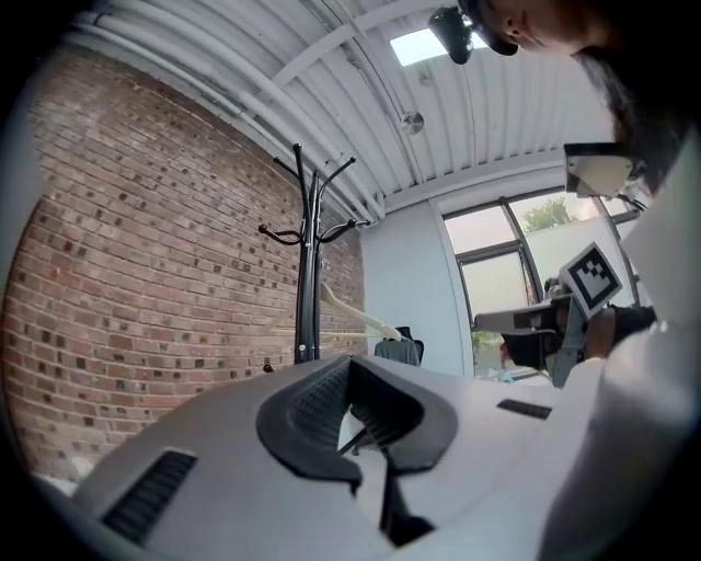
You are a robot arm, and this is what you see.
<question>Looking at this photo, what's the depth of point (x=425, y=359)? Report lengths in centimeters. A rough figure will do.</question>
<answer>156 cm</answer>
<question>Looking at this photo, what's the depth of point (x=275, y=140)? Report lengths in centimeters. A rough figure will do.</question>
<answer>101 cm</answer>
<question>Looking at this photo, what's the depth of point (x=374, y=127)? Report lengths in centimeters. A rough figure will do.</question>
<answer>127 cm</answer>
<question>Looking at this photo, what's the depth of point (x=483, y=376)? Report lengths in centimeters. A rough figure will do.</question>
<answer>140 cm</answer>
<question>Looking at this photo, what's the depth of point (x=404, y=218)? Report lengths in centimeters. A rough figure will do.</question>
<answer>212 cm</answer>
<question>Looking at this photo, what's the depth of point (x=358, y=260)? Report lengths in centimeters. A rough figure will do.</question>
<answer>222 cm</answer>
